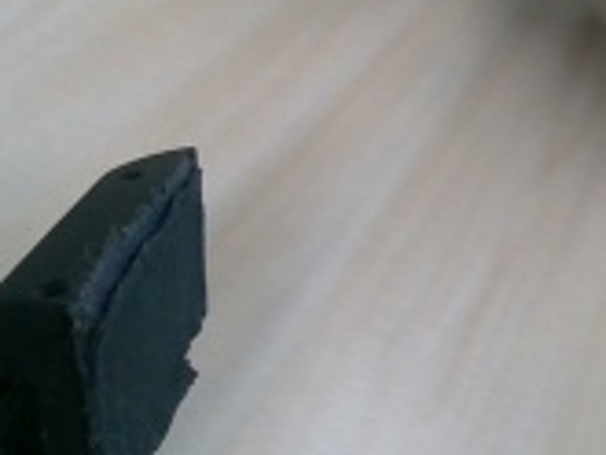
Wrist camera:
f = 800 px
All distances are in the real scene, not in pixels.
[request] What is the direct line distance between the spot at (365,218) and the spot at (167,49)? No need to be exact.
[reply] About 0.06 m apart.
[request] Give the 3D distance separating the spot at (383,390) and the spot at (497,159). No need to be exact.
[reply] ~0.09 m
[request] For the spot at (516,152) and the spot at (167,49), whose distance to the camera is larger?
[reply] The spot at (516,152), it's more distant.
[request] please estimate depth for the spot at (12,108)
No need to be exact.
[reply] Depth: 0.17 m.
